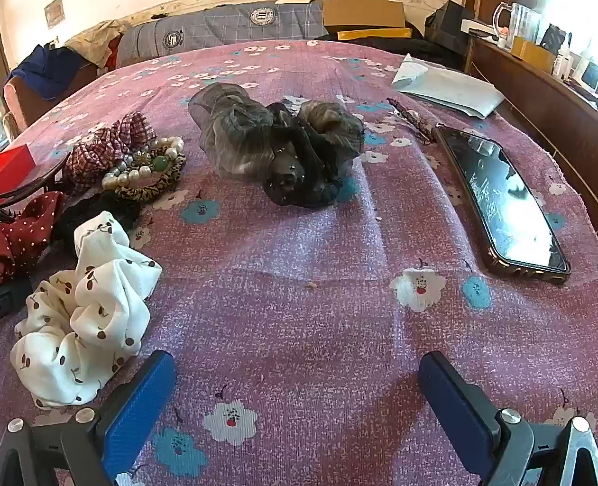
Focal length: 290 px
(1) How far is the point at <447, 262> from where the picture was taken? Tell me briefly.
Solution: The point at <447, 262> has a depth from the camera of 14 centimetres.
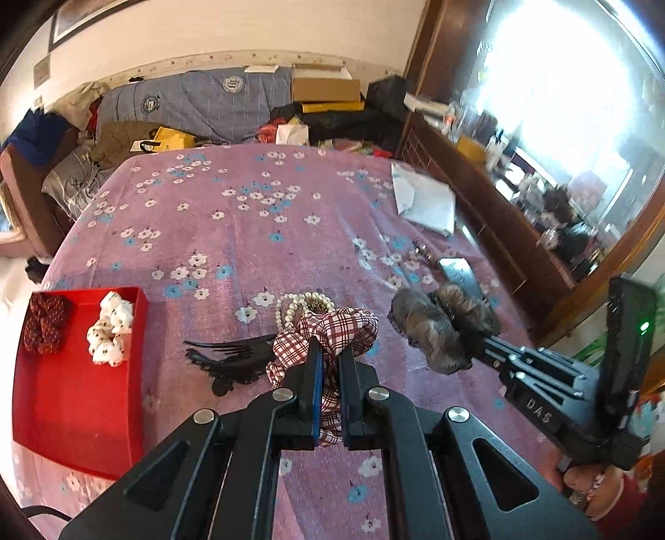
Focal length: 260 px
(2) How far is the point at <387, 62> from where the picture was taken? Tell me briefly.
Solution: The point at <387, 62> has a depth from the camera of 123 centimetres.
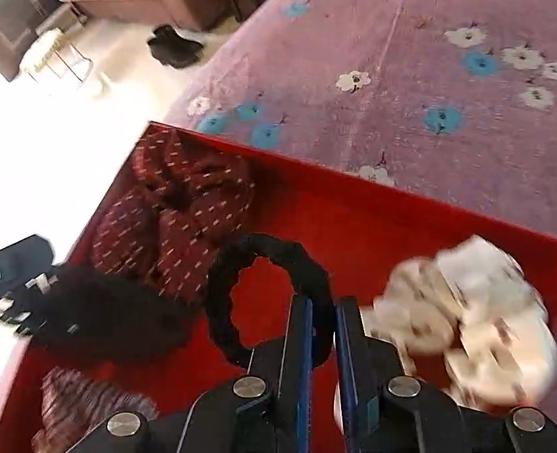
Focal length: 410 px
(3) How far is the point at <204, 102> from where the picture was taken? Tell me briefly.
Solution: The point at <204, 102> has a depth from the camera of 27 centimetres.
